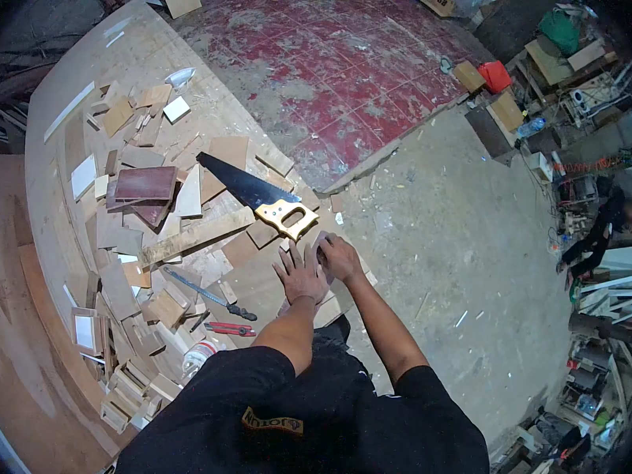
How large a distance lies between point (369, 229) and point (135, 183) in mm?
1265

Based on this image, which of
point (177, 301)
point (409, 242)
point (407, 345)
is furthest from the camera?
point (409, 242)

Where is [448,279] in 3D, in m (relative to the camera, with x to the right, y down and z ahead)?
(0.941, 0.293, 1.527)

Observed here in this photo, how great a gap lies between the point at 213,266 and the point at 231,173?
278mm

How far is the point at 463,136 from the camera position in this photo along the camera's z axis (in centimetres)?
161.1

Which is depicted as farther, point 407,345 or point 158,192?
point 158,192

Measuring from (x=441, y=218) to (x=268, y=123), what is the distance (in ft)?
4.22

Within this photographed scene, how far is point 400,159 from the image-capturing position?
1.52 m

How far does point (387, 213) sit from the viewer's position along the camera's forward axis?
58.08 inches

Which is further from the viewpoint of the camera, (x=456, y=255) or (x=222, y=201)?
(x=456, y=255)

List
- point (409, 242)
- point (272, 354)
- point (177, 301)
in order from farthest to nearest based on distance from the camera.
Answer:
point (409, 242), point (177, 301), point (272, 354)

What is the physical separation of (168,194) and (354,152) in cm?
106.0

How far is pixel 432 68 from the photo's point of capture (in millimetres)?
1465

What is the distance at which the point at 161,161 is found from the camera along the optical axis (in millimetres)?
654

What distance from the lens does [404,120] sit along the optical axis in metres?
1.43

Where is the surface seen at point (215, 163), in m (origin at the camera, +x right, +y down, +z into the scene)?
(-0.306, -0.226, 0.677)

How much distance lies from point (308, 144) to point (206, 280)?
3.264 feet

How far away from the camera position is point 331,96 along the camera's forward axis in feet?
4.50

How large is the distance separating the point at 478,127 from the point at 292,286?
2.00m

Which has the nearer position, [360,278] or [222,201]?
[360,278]

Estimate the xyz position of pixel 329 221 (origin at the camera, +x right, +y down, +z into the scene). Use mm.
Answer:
(38, -44, 697)

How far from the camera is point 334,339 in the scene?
0.66m

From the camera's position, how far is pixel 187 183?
64.4 cm
